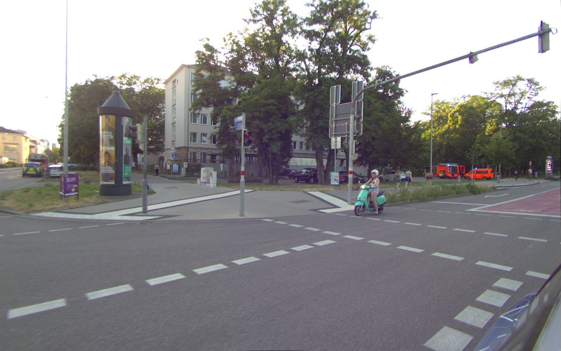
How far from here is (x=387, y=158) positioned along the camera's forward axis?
29986 mm

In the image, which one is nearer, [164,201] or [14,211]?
[14,211]

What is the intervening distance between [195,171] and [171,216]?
30.8 meters

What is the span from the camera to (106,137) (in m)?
14.8

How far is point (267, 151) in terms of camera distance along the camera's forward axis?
2689 cm

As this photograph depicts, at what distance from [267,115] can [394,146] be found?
1486cm

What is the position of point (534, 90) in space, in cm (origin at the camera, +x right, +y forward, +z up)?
(5232, 5879, 1587)

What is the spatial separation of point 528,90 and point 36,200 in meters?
79.5

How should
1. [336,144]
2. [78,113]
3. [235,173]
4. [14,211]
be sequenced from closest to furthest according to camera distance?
1. [14,211]
2. [336,144]
3. [78,113]
4. [235,173]

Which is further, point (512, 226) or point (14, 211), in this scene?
point (14, 211)

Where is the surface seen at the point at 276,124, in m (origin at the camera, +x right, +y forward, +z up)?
(-0.04, 23.38, 3.71)

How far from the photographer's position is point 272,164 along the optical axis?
28.3 m

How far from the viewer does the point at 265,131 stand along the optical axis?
79.5 feet

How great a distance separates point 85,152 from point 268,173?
64.2ft

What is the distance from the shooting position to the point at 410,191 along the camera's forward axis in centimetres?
1619

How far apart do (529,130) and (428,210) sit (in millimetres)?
66128

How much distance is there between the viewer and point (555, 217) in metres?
9.43

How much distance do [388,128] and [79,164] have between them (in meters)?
70.7

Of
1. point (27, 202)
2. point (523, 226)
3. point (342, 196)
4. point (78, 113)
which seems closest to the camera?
point (523, 226)

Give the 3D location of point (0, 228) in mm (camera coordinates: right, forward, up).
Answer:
(-7398, 7759, -1441)

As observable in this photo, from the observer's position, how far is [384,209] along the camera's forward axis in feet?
37.9

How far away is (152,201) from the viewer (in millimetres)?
13387
